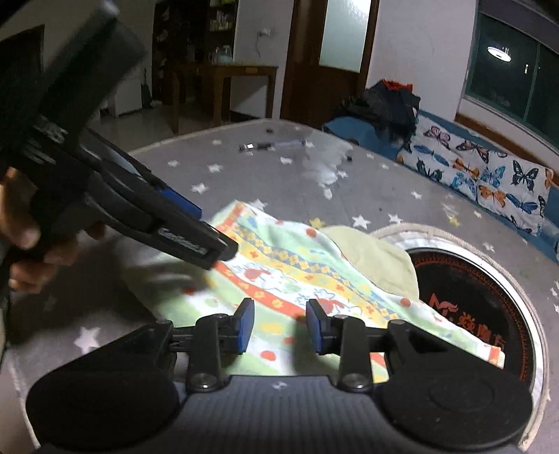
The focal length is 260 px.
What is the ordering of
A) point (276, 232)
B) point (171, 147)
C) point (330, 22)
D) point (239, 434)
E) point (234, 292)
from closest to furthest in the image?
point (239, 434)
point (234, 292)
point (276, 232)
point (171, 147)
point (330, 22)

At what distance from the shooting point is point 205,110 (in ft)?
10.31

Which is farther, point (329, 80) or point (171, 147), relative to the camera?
point (329, 80)

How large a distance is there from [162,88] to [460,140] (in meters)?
4.36

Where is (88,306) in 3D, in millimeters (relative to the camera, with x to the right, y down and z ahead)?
(-166, 54, 174)

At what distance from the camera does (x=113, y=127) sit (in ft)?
9.13

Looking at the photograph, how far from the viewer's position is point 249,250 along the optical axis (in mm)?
241

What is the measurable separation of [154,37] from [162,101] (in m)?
1.32

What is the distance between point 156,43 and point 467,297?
17.039 feet

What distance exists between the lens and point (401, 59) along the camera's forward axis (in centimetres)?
146.1

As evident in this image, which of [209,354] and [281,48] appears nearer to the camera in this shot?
[209,354]

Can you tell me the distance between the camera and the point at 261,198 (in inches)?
13.10

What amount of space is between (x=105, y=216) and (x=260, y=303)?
0.13m

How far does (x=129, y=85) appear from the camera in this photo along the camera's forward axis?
3.08 meters

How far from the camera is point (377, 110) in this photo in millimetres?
1260

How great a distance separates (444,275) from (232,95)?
10.276 feet

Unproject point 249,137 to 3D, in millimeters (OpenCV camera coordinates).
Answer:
(-67, -225, 519)

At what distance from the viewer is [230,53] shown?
228.1cm

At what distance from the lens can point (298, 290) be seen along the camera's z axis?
0.658ft

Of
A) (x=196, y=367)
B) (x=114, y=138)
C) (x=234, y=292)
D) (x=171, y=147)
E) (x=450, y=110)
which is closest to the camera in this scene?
(x=196, y=367)

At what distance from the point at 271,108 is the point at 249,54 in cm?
72.0

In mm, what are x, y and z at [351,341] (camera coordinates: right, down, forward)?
(22, 32, 77)

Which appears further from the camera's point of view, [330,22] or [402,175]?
[330,22]
